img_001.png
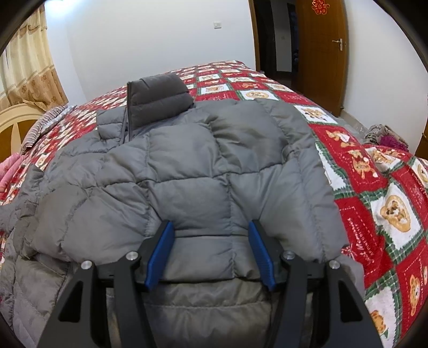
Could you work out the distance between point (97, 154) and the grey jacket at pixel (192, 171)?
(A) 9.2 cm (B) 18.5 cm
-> B
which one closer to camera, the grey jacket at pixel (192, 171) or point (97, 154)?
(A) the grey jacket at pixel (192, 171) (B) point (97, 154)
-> A
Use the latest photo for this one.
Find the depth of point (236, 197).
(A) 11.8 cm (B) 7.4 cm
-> A
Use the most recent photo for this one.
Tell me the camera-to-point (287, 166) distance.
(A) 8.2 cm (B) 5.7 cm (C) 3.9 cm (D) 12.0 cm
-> D
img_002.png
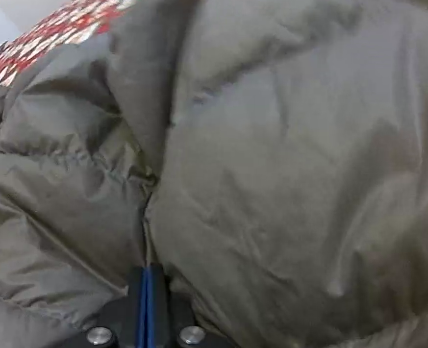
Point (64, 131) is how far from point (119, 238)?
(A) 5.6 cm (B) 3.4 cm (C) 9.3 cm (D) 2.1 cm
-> A
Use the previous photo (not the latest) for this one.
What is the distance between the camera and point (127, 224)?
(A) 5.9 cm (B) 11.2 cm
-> B
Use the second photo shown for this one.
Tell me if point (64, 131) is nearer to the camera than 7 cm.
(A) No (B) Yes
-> A
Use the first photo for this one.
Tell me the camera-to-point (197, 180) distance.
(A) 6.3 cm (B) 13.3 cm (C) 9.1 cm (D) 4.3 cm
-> B
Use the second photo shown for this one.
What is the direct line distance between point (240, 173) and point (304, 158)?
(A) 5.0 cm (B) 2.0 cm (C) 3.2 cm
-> B
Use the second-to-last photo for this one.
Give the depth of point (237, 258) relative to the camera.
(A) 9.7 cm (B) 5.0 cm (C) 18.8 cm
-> A
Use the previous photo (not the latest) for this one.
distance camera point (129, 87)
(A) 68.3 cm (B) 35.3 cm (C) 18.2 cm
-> C
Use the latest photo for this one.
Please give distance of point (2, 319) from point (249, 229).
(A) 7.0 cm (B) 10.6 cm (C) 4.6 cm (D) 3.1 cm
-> B
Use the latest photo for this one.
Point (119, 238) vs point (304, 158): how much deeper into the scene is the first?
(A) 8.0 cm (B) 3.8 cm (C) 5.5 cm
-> B
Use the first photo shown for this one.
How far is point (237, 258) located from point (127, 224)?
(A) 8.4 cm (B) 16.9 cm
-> A
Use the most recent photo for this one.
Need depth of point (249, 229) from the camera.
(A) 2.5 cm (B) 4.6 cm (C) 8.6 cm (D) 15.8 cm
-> C
